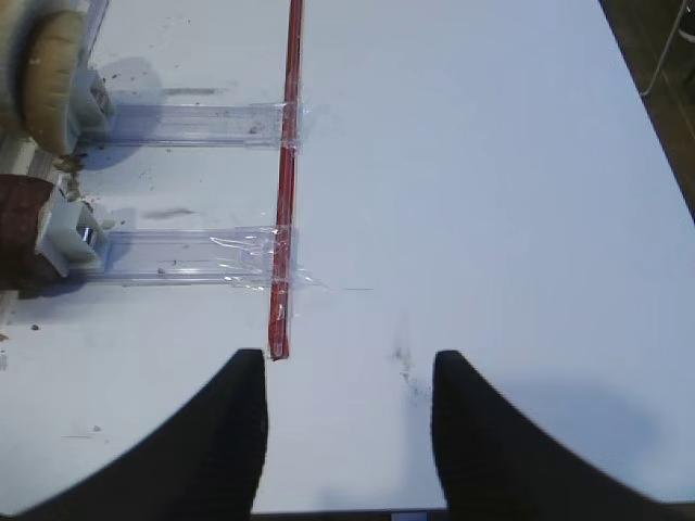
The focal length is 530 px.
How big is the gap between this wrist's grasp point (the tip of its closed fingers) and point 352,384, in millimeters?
176

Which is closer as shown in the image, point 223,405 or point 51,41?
point 223,405

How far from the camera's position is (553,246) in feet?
1.103

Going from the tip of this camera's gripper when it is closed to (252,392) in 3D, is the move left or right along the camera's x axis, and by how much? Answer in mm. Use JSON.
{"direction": "left", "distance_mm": 19}

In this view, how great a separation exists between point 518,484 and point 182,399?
0.810 ft

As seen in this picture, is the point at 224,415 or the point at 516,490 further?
the point at 224,415

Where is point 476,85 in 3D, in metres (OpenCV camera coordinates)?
(0.097, -0.123, 0.410)

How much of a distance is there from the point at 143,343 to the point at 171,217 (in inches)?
3.34

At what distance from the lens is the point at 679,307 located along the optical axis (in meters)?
0.316

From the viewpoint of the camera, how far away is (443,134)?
0.384 metres

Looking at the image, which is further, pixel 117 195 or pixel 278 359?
pixel 117 195

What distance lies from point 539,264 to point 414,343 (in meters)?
0.096

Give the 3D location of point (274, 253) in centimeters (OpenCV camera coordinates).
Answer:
(-4.8, 0.6, 33.0)

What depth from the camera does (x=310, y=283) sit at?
1.050 feet

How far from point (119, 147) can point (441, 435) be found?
1.100 feet

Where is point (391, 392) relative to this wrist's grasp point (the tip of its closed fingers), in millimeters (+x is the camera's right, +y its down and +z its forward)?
(22, 48, 169)

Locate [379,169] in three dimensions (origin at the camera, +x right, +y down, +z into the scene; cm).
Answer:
(2.0, -5.1, 36.6)

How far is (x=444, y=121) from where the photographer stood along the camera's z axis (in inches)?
15.38

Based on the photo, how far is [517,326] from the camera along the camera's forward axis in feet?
1.012

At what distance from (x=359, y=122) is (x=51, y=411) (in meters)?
0.264

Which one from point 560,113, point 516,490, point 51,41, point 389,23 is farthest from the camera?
point 389,23

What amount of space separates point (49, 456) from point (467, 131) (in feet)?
1.062

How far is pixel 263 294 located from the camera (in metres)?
0.316

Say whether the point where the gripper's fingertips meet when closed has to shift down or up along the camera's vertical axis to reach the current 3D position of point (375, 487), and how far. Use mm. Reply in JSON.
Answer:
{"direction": "down", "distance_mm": 88}

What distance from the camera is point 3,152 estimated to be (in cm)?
36.4

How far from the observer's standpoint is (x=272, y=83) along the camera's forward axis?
407 mm

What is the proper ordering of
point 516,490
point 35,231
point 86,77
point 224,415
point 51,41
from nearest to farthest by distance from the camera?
point 516,490 → point 224,415 → point 35,231 → point 51,41 → point 86,77
